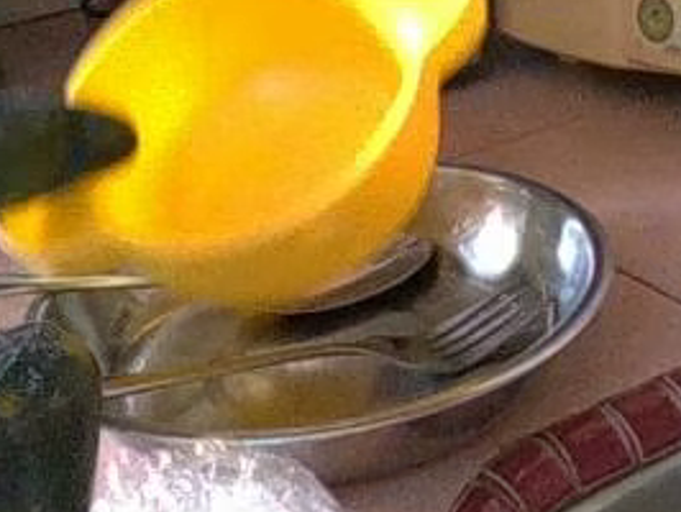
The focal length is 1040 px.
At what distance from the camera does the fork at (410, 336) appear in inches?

Approximately 12.0 in.

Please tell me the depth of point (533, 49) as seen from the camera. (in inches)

Approximately 21.0 in.

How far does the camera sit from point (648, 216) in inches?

Approximately 14.0 in.

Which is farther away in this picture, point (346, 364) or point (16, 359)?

Point (346, 364).

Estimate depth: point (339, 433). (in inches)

Approximately 8.9 in.

